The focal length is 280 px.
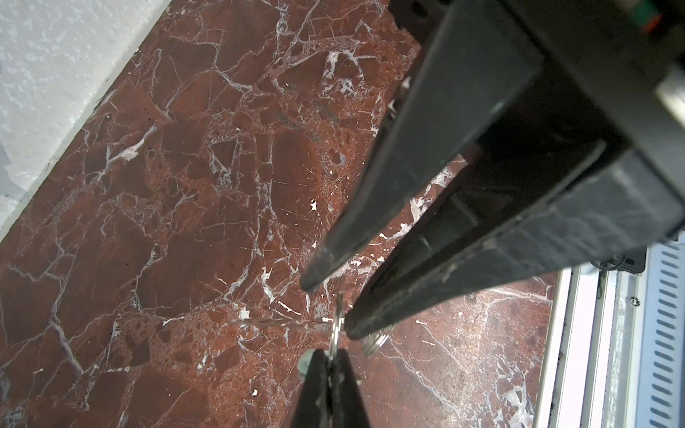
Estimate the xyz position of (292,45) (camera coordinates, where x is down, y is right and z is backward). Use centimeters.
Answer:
(-26.3, -8.5, -45.5)

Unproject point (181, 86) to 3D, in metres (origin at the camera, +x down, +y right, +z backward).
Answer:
(-0.194, -0.263, -0.438)

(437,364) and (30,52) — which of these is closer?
(437,364)

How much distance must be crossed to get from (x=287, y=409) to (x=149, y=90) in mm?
483

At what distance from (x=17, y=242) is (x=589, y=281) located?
75.5 centimetres

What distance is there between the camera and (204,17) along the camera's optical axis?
0.477 metres

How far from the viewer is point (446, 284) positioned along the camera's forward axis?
2.92 inches

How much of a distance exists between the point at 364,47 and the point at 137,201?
1.345 feet

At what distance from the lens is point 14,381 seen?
32.8 centimetres

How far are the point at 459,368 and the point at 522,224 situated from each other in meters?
0.317

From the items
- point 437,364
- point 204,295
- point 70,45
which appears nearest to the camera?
point 437,364

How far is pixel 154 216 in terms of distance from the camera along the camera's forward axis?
380mm

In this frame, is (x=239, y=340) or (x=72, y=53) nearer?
(x=239, y=340)

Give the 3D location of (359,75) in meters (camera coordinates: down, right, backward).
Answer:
(-0.204, 0.026, -0.435)

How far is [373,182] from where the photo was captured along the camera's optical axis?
0.070 meters

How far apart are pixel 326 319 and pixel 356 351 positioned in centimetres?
4.8

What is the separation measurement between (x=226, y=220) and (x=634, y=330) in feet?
1.648

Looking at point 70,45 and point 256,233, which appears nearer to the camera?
point 256,233

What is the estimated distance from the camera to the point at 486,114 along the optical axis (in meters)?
0.060

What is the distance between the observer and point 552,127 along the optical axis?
6.9 centimetres

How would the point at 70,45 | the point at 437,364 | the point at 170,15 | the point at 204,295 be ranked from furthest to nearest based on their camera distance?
the point at 170,15
the point at 70,45
the point at 204,295
the point at 437,364

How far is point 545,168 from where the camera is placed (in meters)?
0.071

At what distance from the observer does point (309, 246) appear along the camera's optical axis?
1.196 ft
